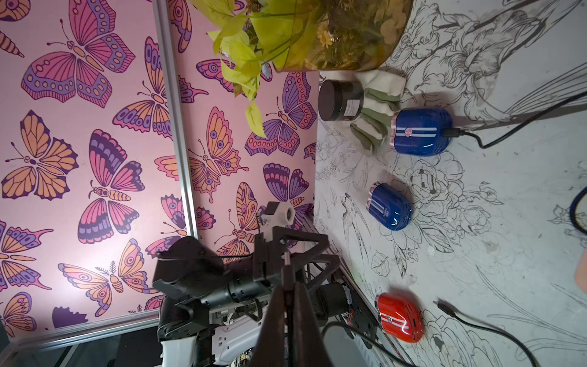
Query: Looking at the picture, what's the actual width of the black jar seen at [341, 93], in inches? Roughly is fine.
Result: 3 in
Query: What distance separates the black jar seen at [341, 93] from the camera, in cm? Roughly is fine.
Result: 36 cm
